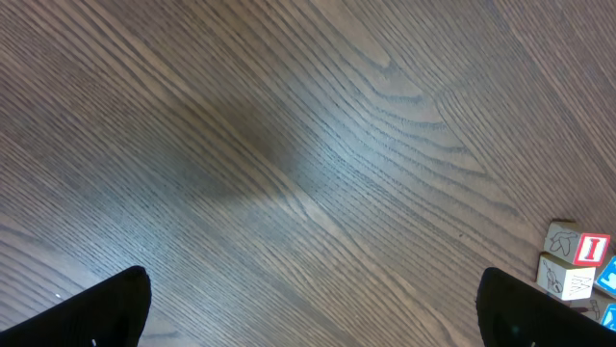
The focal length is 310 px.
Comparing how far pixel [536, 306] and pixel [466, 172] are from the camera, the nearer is pixel [536, 306].
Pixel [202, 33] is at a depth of 22.1cm.
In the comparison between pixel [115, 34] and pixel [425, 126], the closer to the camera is pixel [115, 34].
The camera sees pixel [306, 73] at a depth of 23.7cm.
